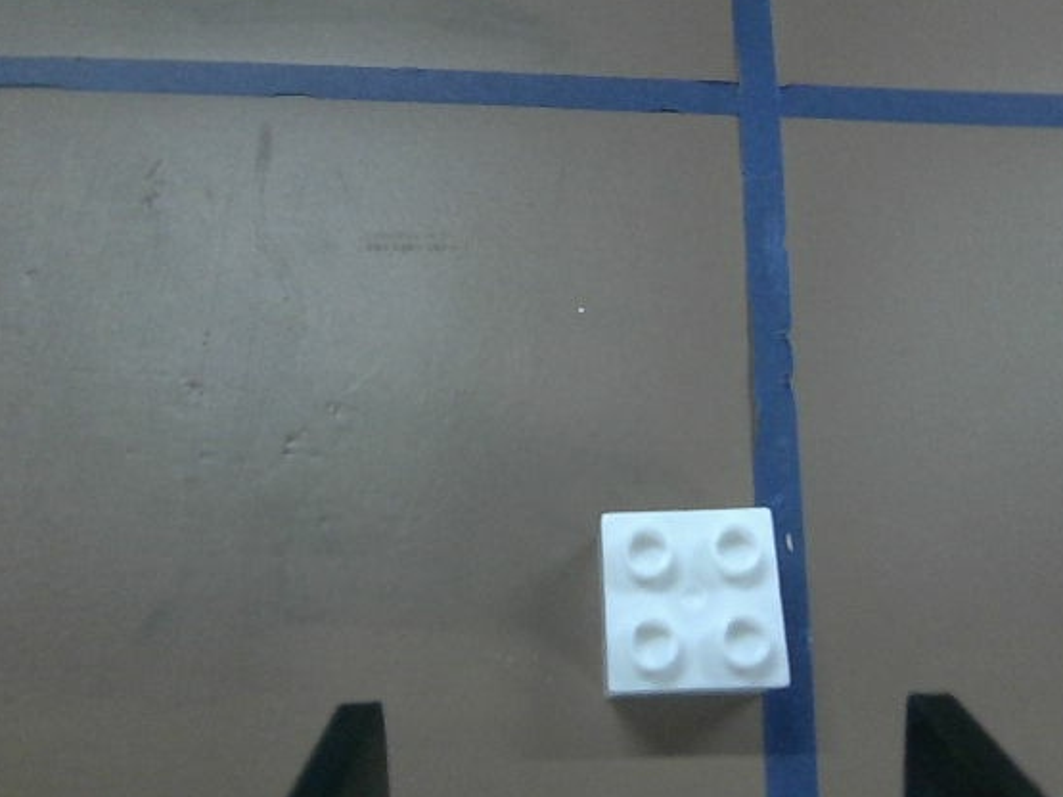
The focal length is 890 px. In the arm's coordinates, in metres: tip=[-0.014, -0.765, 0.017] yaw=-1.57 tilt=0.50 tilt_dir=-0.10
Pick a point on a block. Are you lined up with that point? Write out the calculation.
Block: at (696, 602)
Where the gripper would land: (635, 730)
Offset right in the image ≈ 0.010 m
Offset up in the image ≈ 0.020 m
Image right, in the arm's axes = (cos(yaw), sin(yaw)) = (cos(-1.57), sin(-1.57)) = (0.001, -1.000)
Image up, in the arm's axes = (-sin(yaw), cos(yaw)) = (1.000, 0.001)
Move = offset right * image right + offset up * image up = 0.010 * (0.001, -1.000) + 0.020 * (1.000, 0.001) = (0.020, -0.010) m
New position = tip + move = (-0.014, -0.765) + (0.020, -0.010) = (0.006, -0.775) m
Length of the move = sqrt(0.020^2 + (-0.010)^2) = 0.022 m
Lined up (within 0.02 m)? 0.022 >= 0.02, so no
